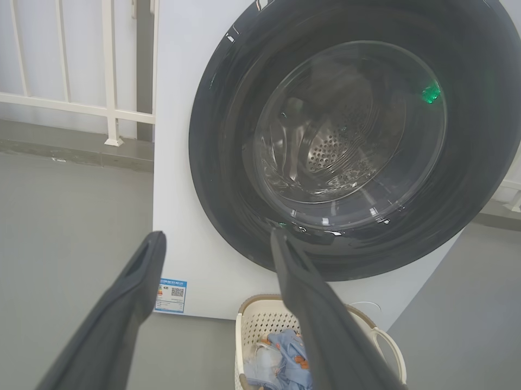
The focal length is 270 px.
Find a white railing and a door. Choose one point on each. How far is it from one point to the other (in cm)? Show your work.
White railing: pixel (42, 103), depth ≈ 109.2 cm
Door: pixel (226, 163), depth ≈ 39.8 cm
Gap across the image ≈ 80.8 cm
Depth gap = 109.2 - 39.8 = 69.4 cm
Straight-line distance = √(gap across the image² + depth gap²) = √(80.8² + 69.4²) = 106.5 cm
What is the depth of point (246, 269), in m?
0.53
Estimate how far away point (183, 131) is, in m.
0.39
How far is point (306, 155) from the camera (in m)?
0.46
